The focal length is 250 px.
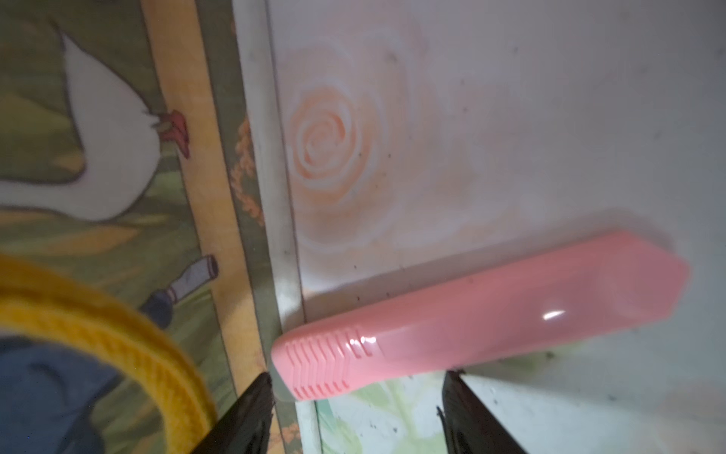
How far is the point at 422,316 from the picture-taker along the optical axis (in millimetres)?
90

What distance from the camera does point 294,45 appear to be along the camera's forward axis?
9.0 centimetres

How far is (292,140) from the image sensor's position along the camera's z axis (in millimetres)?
103

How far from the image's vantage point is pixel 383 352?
9.7 centimetres

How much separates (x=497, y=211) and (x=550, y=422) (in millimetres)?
78

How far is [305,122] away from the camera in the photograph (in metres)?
0.10

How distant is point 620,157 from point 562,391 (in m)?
0.07

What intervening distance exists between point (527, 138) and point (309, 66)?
7.4 cm

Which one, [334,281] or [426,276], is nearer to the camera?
[426,276]

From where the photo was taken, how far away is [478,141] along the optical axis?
0.248 ft

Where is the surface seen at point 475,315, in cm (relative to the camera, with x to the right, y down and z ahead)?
(3.9, 2.4, 8.3)

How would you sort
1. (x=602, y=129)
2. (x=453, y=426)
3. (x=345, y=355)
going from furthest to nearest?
(x=345, y=355), (x=453, y=426), (x=602, y=129)

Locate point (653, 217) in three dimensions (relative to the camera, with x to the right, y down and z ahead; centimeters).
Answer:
(7.5, -0.5, 6.4)

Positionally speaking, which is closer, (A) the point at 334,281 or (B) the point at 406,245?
(B) the point at 406,245

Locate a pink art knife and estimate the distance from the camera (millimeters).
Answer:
(471,314), 83 millimeters

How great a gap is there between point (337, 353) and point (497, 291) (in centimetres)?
6.4

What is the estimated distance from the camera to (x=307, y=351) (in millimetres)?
111

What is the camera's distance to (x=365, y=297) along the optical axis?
4.41 inches
